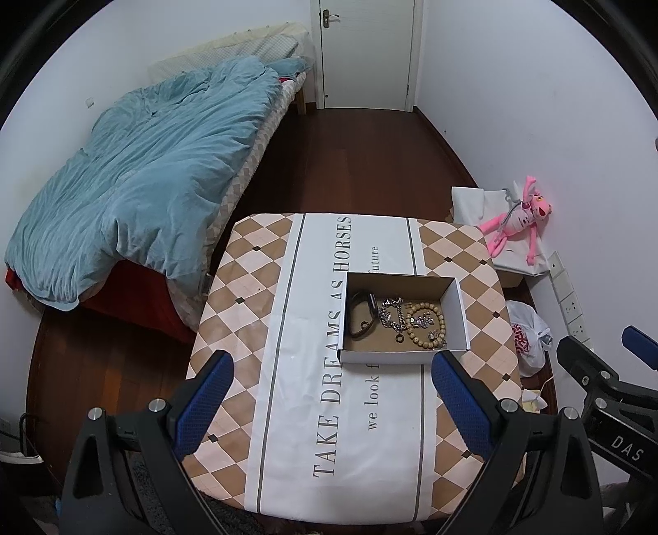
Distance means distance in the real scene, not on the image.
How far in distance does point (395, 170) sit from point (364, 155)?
0.246 meters

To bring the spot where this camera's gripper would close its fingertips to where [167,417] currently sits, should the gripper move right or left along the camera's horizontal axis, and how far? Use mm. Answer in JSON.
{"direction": "left", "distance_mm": 54}

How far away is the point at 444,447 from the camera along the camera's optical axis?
282 millimetres

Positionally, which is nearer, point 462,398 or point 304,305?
point 462,398

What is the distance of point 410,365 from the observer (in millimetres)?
358

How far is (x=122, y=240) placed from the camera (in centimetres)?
35.6

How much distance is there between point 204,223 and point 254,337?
263 mm

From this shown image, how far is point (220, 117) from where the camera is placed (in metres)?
0.645

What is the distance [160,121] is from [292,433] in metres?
1.419

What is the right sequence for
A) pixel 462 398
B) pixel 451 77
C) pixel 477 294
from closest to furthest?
1. pixel 462 398
2. pixel 477 294
3. pixel 451 77

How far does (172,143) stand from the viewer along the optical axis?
0.616 m

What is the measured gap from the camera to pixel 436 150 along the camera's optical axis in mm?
1559

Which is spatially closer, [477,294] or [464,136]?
[477,294]

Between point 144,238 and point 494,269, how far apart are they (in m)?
0.692

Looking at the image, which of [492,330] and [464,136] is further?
[464,136]

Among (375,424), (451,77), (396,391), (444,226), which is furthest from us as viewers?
(451,77)

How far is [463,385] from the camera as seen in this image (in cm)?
8.1

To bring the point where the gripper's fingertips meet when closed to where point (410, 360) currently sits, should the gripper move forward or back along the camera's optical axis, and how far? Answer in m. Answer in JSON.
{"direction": "forward", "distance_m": 0.204}

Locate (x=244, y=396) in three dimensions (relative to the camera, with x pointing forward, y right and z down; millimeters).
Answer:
(335, -129, 175)

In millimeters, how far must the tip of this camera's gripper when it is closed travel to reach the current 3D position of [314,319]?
276

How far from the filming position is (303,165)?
1.413 m

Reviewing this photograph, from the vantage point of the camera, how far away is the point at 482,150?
1057mm

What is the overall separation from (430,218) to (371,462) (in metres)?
1.126

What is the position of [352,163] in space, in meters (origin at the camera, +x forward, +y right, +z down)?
(1.416, 0.130, -0.703)

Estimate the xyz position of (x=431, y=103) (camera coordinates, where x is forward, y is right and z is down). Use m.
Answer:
(1.580, 0.823, -1.443)

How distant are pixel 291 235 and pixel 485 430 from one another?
481 millimetres

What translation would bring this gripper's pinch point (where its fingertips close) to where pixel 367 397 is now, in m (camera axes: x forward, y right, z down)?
(0.204, 0.053, 0.134)
